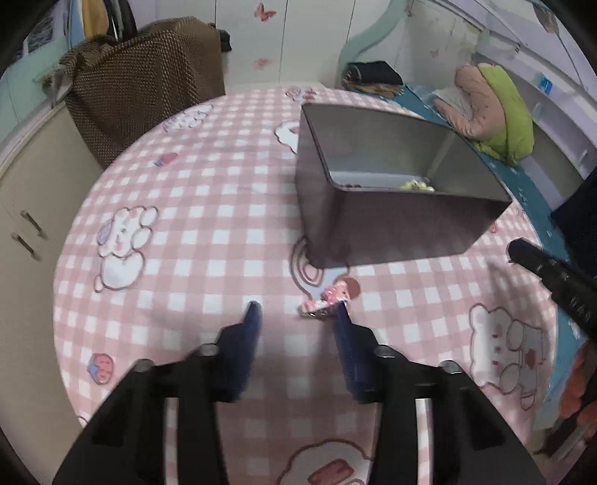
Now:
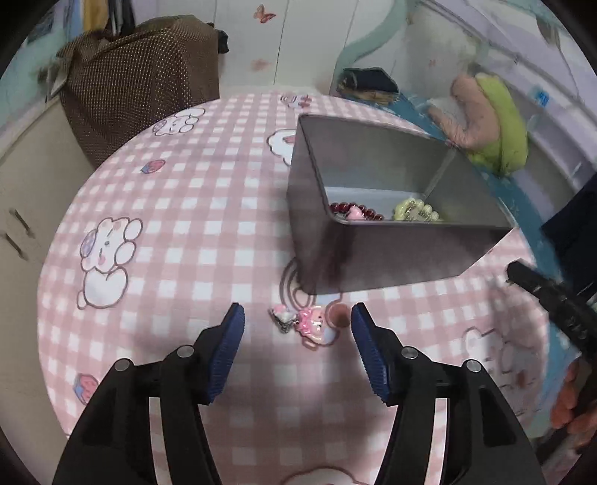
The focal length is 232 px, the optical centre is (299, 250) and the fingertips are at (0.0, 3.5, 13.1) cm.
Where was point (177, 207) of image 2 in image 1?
[191, 195]
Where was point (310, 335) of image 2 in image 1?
[319, 307]
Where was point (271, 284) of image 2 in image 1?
[282, 260]
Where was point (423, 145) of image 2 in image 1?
[423, 128]
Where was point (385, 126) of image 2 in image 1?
[385, 110]
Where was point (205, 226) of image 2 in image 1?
[218, 210]
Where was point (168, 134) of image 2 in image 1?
[179, 129]
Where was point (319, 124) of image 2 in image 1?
[321, 111]
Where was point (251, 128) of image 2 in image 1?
[258, 121]
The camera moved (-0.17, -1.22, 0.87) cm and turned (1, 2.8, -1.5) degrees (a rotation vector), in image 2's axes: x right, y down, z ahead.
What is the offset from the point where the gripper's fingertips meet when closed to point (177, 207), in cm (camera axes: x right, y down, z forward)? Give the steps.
Same point in image 1: (191, 195)
Lens distortion: too large to triangulate
Depth ≈ 16.3 cm
Right of the camera ≈ -9.7 cm
Down from the camera ≈ -3.4 cm
From the fingertips = (right, down, depth) - fingertips = (-9.7, -3.4, 16.3) - (0.0, 3.5, 13.1) = (-9.7, -6.9, 3.2) cm
Would the fingertips close on that exact spot? no
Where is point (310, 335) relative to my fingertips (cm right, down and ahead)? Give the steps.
Same point in image 1: (319, 307)
Lens distortion: too large to triangulate
Depth ≈ 12.6 cm
Right of the camera ≈ 0.6 cm
Down from the camera ≈ 4.9 cm
From the fingertips = (right, down, depth) - fingertips = (0.6, 4.9, 12.6) - (0.0, 3.5, 13.1) = (0.6, 1.4, -0.5) cm
Would the fingertips close on that exact spot? maybe
